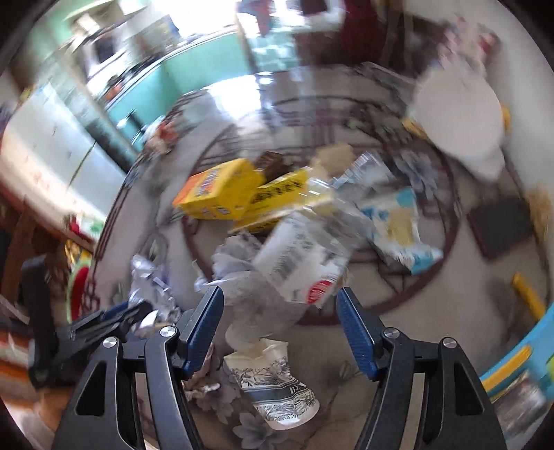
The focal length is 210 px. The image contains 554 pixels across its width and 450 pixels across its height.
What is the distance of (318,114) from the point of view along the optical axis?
360 mm

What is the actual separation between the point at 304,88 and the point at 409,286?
0.467 metres

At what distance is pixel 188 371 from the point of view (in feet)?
0.198

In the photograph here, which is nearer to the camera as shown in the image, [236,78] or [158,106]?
[236,78]

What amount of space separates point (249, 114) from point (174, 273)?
35.1cm

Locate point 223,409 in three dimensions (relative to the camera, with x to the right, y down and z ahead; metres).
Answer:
(-0.063, 0.203, 0.180)

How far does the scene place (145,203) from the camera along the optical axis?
0.355 meters

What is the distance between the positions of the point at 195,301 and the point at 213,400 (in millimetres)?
130

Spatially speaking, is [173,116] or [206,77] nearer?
[173,116]

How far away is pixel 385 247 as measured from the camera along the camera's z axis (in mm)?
223

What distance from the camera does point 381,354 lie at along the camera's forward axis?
0.216 ft

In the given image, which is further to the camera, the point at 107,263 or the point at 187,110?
the point at 187,110

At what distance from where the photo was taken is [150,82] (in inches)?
64.64

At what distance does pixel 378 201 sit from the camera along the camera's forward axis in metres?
0.239

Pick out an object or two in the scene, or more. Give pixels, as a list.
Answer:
- clear plastic bottle (308, 256)
- crushed paper cup (274, 384)

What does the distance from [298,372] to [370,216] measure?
0.195 metres

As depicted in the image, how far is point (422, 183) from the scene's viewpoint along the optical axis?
251 millimetres

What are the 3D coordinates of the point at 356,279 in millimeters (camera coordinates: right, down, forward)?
(87, 49, 220)
